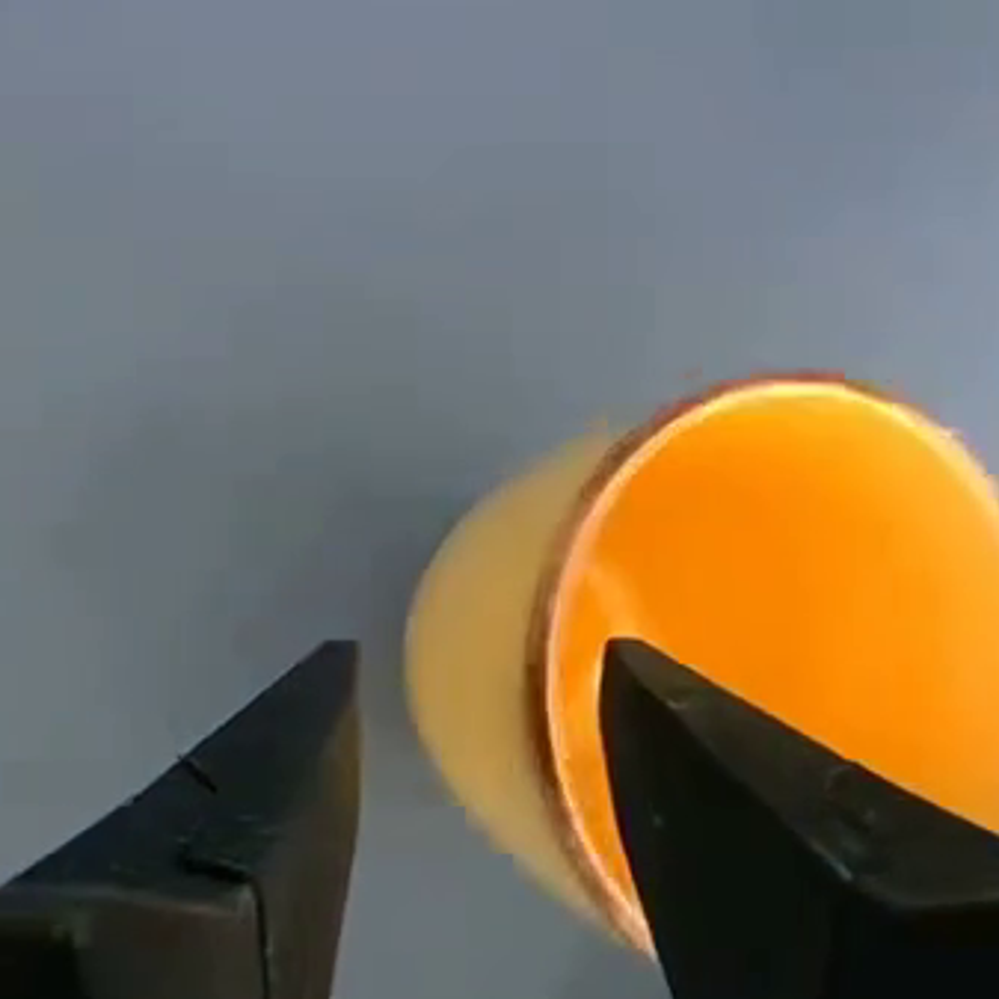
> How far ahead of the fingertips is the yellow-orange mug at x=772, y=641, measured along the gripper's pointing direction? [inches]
2.6
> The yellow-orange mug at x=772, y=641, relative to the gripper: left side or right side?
right
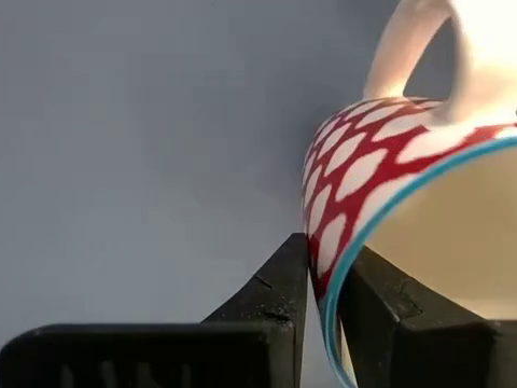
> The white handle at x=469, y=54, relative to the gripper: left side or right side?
right
